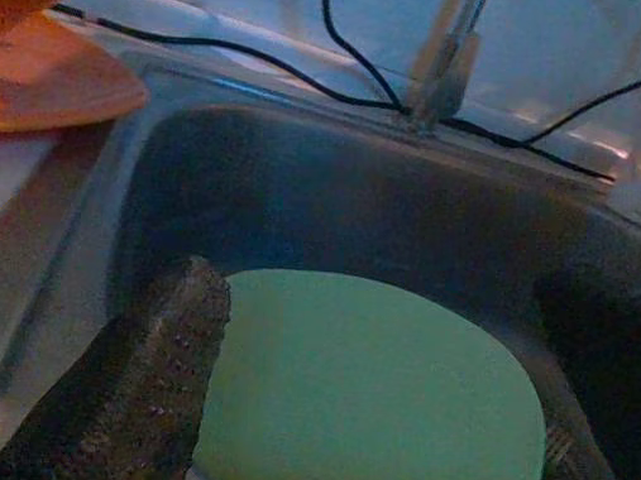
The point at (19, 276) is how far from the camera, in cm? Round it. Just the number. 15
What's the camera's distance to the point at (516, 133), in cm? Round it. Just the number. 55
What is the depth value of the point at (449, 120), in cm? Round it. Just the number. 52
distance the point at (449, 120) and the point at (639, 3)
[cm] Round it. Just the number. 22
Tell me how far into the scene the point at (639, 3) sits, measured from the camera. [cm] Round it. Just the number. 49
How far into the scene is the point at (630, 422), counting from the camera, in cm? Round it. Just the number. 7
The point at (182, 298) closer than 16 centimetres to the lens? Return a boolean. true
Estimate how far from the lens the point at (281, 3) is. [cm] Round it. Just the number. 44
